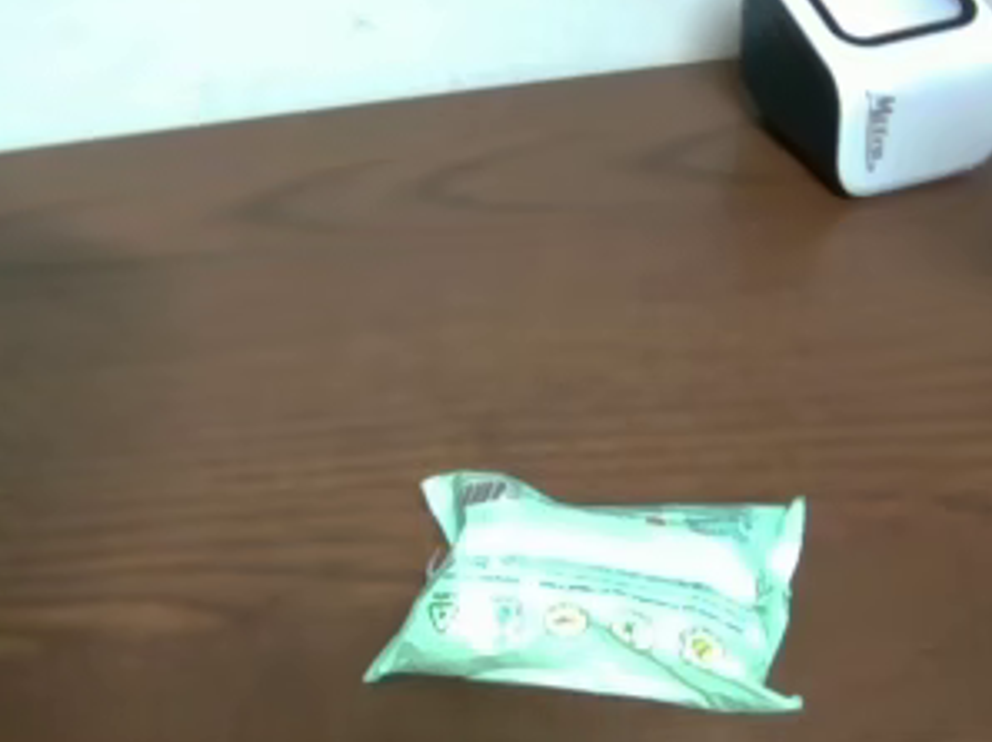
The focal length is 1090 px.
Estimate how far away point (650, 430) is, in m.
0.395
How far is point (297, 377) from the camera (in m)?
0.435
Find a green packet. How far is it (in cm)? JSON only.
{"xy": [607, 600], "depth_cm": 31.9}
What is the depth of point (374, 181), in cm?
53.7
